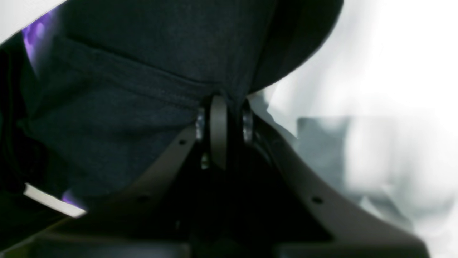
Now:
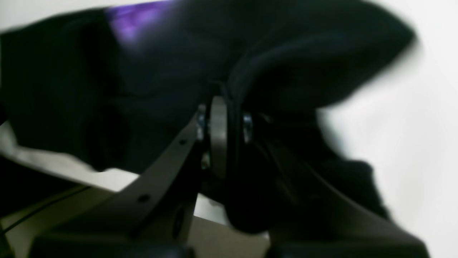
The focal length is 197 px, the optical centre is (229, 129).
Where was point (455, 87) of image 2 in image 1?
out of view
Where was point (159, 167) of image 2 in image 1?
on the gripper
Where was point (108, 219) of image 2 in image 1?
on the gripper
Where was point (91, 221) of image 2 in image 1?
on the gripper
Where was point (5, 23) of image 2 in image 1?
out of view
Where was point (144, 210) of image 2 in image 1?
on the gripper
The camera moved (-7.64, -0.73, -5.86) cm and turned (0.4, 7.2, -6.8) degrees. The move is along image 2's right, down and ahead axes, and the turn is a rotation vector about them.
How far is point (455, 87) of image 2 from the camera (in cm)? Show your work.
Match in image 1: out of view, so can't triangulate
Depth ≈ 14.9 cm
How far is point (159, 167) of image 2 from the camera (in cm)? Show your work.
Match in image 1: it moves with the camera, so can't triangulate
Depth ≈ 7.1 cm
